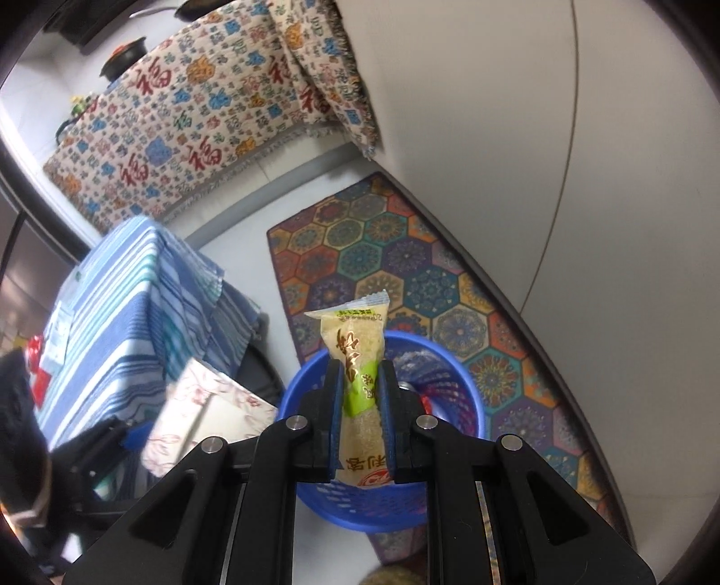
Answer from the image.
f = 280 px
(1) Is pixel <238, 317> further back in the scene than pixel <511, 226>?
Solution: Yes.
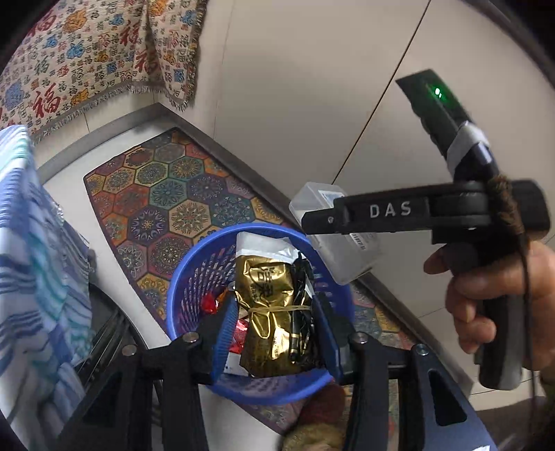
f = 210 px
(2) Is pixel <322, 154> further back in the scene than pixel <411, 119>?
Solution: Yes.
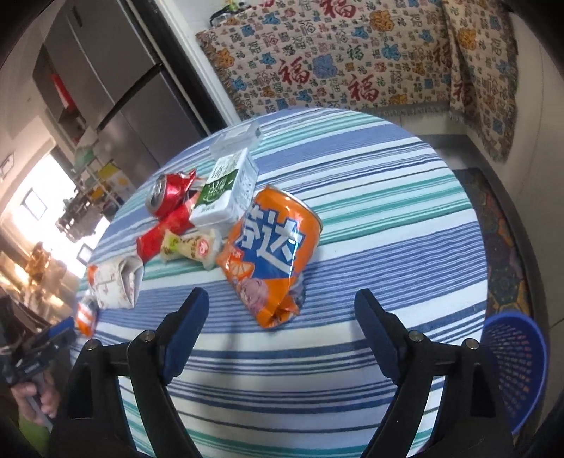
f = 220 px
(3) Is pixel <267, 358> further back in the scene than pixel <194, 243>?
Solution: No.
